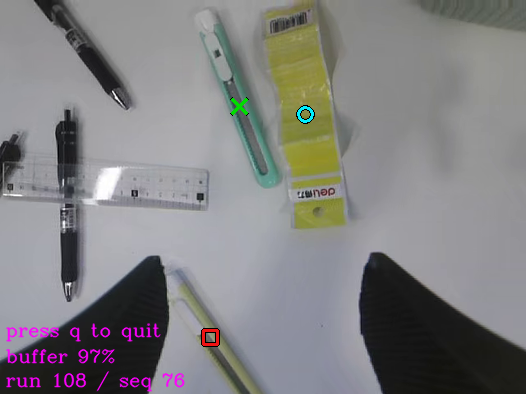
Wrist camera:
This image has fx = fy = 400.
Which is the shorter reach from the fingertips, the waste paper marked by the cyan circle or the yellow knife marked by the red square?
waste paper
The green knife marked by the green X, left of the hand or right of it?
left
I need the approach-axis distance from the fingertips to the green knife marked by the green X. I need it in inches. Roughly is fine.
7
